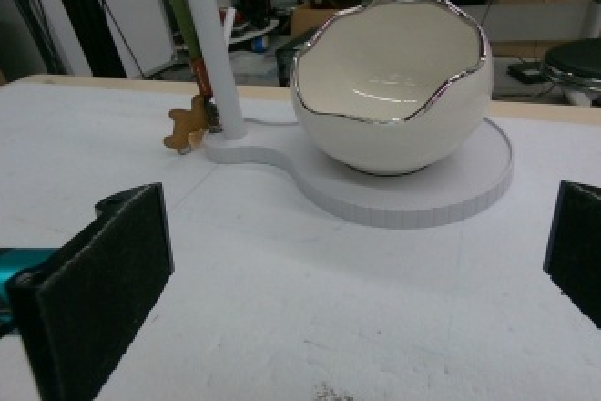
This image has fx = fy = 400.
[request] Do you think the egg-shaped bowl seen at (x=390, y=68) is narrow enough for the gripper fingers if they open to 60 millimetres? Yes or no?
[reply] no
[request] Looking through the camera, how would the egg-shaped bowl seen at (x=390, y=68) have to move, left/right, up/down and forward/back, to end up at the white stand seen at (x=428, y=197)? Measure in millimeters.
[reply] right: 17 millimetres, down: 96 millimetres, back: 42 millimetres
